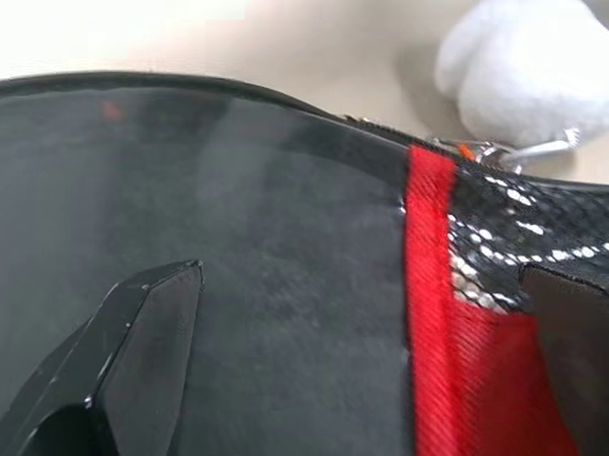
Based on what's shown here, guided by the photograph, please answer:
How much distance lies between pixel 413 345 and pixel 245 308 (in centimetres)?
3.7

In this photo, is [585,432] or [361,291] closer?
[585,432]

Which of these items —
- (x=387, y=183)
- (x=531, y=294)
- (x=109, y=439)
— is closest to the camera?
(x=109, y=439)

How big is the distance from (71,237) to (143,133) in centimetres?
3.6

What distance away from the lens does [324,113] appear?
138 millimetres

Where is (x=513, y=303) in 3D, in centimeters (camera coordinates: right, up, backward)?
(4.6, -1.7, -10.3)

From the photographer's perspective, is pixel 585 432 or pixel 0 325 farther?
pixel 0 325

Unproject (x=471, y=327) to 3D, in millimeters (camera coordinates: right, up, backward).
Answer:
(36, -21, -101)

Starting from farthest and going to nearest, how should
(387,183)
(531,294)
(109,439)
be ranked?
(387,183) > (531,294) > (109,439)

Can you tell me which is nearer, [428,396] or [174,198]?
[428,396]

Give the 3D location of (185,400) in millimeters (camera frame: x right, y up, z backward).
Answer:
(-23, -34, -93)

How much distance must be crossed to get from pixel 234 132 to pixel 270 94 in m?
0.016

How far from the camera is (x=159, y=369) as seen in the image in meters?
0.076

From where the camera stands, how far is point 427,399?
9.3cm

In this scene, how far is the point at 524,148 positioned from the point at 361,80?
0.069 meters

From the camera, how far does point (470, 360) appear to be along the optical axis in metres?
0.097

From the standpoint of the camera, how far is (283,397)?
94 mm

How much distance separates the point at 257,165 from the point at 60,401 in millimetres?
83

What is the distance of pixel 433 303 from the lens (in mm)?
104

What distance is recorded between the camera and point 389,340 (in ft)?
0.331

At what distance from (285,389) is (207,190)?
56 millimetres

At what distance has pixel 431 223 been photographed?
0.115 metres

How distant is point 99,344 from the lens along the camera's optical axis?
66 millimetres
